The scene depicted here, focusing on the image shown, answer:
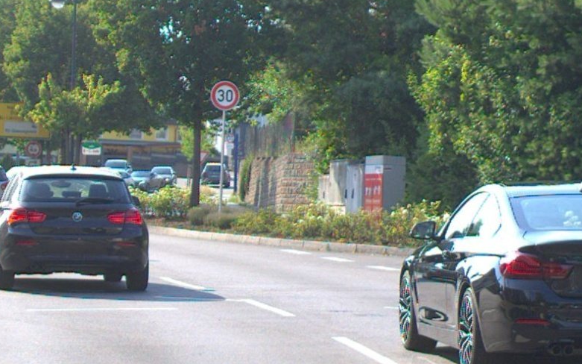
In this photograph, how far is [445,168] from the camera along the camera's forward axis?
4932 centimetres

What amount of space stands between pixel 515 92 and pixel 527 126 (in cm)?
65

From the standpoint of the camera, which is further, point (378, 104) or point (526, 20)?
point (378, 104)

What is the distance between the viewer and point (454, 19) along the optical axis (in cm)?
4779

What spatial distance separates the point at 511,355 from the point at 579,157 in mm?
27622

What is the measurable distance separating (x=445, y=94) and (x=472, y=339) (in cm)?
2898

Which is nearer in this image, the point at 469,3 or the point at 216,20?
the point at 469,3

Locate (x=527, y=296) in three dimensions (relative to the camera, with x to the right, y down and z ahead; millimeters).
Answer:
(1566, 750, 16866)

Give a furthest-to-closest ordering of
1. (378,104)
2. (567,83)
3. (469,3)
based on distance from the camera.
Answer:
(378,104), (469,3), (567,83)

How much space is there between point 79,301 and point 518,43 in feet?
68.6

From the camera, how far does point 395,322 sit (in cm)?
2400

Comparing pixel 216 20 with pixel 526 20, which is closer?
pixel 526 20

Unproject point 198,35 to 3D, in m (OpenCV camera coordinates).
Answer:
(-1.97, -3.10, 54.46)

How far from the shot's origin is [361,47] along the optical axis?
5526 cm

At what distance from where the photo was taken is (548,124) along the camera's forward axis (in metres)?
45.5

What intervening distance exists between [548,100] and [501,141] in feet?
6.87

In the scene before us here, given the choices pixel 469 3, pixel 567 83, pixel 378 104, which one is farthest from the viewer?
pixel 378 104

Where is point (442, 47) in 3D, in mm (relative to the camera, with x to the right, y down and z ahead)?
(3210, -2848, 54318)

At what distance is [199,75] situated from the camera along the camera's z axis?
182 ft

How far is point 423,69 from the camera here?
5454 cm

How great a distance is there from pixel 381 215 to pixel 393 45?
11.6 m

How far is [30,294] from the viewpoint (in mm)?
27634

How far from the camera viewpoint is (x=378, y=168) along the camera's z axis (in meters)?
53.4
